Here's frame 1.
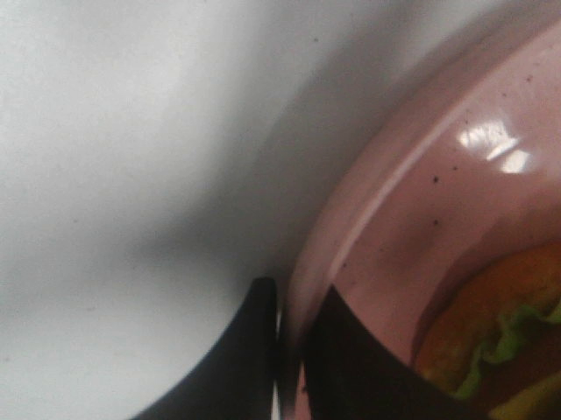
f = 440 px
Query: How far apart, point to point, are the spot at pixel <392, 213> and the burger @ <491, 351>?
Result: Roughly 0.050m
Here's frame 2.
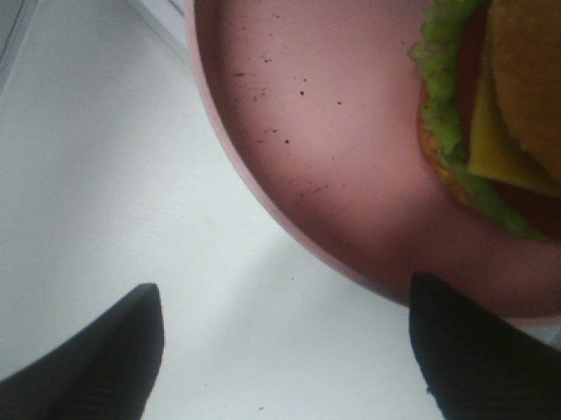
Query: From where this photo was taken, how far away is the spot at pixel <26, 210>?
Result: Roughly 0.203m
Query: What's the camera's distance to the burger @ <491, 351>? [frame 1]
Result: Roughly 0.124m
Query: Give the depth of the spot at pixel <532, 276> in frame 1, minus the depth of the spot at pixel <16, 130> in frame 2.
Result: -0.077m
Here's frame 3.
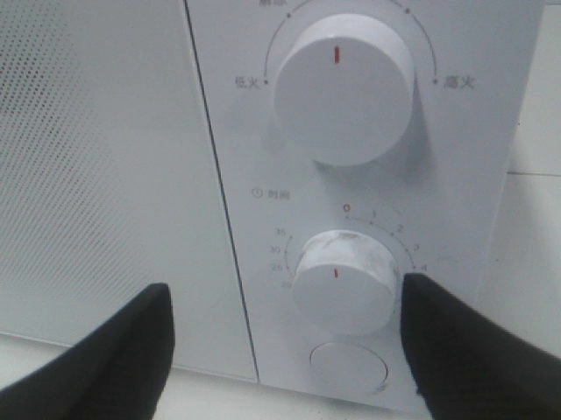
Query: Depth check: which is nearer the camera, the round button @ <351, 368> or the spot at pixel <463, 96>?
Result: The spot at pixel <463, 96>
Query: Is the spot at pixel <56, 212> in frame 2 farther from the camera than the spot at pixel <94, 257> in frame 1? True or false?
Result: True
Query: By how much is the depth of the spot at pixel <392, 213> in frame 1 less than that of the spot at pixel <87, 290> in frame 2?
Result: 0.086m
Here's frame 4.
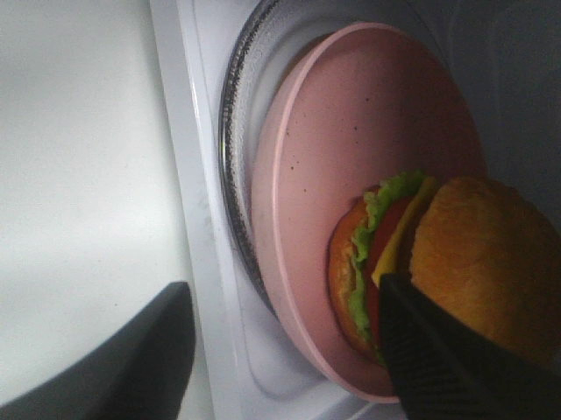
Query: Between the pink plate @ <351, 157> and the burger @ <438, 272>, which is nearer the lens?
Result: The burger
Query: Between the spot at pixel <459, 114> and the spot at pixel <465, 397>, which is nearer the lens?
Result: The spot at pixel <465, 397>
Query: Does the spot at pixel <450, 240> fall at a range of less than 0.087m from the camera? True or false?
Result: False
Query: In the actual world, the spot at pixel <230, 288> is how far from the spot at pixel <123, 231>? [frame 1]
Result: Roughly 0.032m
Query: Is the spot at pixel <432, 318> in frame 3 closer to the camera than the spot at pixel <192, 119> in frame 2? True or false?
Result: True
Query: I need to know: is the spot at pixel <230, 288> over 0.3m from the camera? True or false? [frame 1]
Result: False
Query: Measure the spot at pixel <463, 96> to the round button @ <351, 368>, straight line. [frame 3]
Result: Roughly 0.131m
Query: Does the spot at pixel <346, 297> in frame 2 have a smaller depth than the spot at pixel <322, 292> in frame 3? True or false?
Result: False
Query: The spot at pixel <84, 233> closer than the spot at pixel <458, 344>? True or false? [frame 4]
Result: False
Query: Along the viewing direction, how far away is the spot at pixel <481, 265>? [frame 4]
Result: Roughly 0.198m
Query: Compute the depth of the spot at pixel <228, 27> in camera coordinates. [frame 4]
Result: Roughly 0.234m
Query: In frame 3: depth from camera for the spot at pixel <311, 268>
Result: Roughly 0.146m
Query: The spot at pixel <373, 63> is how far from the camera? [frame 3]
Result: Roughly 0.104m
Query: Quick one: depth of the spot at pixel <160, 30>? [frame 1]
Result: Roughly 0.086m
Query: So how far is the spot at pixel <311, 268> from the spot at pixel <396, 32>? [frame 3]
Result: Roughly 0.076m
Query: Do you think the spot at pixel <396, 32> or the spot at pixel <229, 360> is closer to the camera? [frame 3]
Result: The spot at pixel <396, 32>
